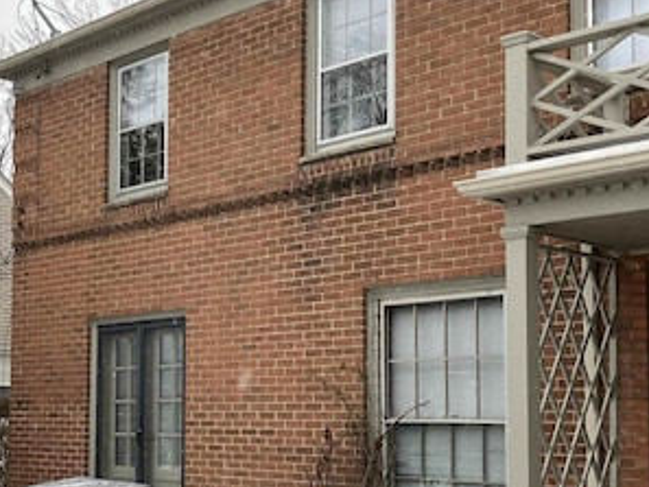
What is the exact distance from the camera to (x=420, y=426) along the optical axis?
8.63 metres

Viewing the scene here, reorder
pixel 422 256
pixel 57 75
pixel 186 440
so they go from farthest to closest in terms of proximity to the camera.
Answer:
pixel 57 75 → pixel 186 440 → pixel 422 256

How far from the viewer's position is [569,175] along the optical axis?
645 centimetres

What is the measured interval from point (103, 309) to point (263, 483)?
2829 mm

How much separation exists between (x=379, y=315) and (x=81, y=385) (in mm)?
3890

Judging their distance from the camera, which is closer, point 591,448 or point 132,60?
point 591,448

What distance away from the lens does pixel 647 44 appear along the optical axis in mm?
7927

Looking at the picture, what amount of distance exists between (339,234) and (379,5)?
6.39ft

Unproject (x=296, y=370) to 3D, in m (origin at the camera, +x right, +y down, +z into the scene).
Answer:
(-0.24, 1.07, 9.37)

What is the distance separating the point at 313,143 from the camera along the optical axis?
9.71 m

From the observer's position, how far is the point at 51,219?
11998 millimetres

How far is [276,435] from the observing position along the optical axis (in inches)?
371

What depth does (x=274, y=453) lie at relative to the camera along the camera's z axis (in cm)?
941

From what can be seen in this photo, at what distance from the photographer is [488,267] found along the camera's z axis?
821 cm

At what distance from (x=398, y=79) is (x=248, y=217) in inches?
74.2

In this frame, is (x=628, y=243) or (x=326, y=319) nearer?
(x=628, y=243)

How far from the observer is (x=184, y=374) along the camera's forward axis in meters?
10.4

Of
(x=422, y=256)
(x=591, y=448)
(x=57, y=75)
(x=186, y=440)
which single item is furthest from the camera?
(x=57, y=75)

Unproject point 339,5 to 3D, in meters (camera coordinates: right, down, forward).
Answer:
(0.12, -2.03, 9.86)

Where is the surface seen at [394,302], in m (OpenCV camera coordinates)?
(0.54, 0.47, 8.80)

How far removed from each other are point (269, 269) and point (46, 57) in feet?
14.1

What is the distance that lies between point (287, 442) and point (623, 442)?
2980 millimetres
